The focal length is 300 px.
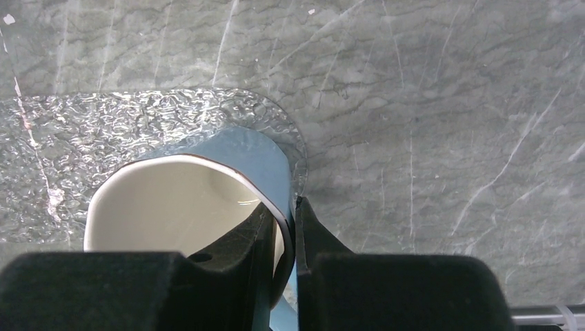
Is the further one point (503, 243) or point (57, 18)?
point (503, 243)

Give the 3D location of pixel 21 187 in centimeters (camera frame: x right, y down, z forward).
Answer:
(-21.8, 1.8, 23.4)

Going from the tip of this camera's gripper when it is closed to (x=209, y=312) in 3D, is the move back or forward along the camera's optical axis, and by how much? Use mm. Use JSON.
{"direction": "back", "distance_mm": 104}

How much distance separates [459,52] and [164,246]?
224 millimetres

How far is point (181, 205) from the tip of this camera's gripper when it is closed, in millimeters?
68

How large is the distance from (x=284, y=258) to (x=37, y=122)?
0.737ft

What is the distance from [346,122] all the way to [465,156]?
0.316 feet

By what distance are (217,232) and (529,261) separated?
0.863 feet

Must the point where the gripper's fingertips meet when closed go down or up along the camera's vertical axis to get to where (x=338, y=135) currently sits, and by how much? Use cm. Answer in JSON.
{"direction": "up", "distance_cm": 4.0}

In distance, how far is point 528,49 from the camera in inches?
8.08

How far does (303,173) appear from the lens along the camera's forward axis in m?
0.23

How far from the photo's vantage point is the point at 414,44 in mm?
204

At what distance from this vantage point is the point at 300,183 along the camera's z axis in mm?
234

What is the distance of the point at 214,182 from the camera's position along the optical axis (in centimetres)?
21.1

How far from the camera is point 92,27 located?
20.0 centimetres

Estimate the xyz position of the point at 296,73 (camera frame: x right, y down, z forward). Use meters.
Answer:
(-0.001, -0.063, 0.209)

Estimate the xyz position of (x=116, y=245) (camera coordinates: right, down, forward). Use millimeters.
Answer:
(-80, 36, 131)

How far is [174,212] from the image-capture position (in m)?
0.17

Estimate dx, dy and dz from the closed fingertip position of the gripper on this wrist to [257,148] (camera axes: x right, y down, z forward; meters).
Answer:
(-0.019, -0.028, 0.036)

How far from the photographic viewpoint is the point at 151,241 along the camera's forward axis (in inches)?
5.92

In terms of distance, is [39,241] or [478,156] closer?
[478,156]

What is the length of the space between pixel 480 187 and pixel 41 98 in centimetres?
33.7

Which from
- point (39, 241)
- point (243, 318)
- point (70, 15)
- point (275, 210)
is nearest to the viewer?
point (243, 318)

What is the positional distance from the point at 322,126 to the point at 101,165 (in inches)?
6.76

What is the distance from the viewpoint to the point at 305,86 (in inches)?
8.35

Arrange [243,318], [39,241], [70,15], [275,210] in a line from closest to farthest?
[243,318]
[275,210]
[70,15]
[39,241]
